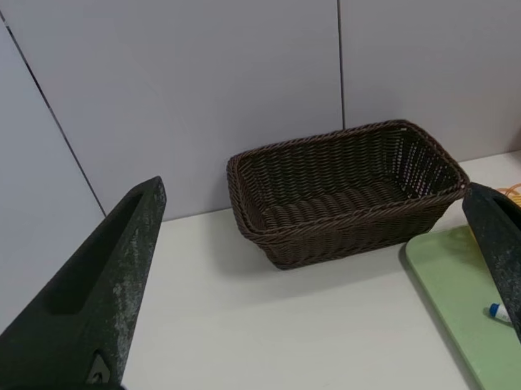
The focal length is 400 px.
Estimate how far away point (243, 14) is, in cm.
50.3
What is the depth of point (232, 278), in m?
0.56
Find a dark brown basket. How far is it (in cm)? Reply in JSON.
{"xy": [339, 192], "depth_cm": 65.9}
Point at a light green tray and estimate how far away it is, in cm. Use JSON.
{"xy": [445, 257], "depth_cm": 52.8}
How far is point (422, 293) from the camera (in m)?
0.49
